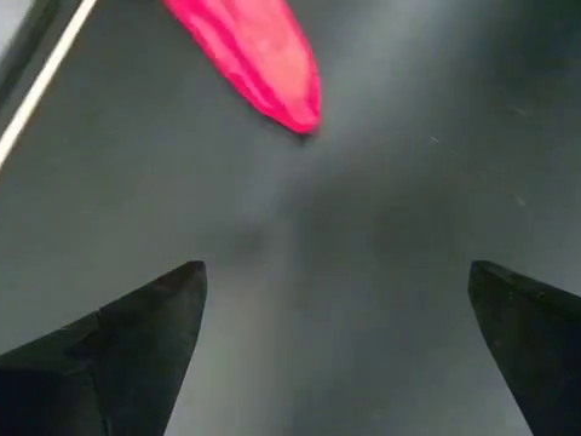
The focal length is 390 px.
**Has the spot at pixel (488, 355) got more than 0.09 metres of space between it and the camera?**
Yes

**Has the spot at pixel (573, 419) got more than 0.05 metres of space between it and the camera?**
Yes

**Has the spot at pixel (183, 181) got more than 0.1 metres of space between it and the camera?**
Yes

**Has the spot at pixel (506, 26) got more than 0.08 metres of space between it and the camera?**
Yes

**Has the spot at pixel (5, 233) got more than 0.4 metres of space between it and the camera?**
No

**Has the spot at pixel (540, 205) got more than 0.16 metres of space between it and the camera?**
Yes

